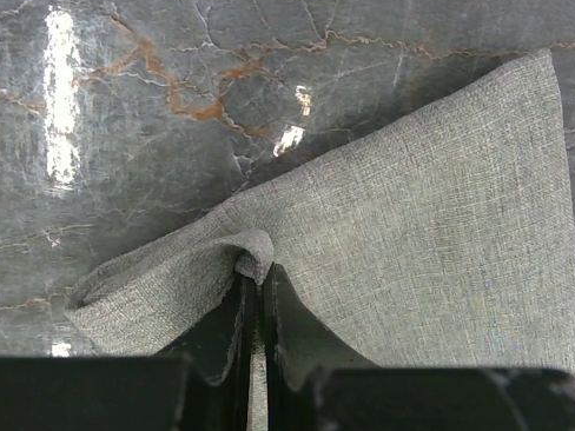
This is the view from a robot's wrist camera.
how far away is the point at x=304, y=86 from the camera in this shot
Approx. 143 mm.
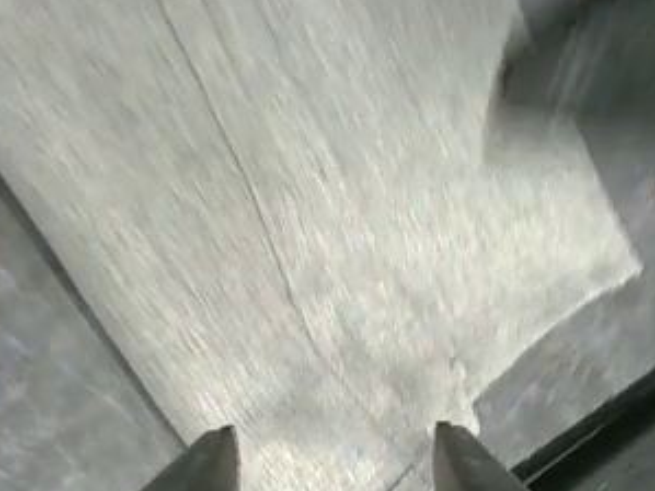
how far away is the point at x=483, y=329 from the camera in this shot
Approx. 303 mm.
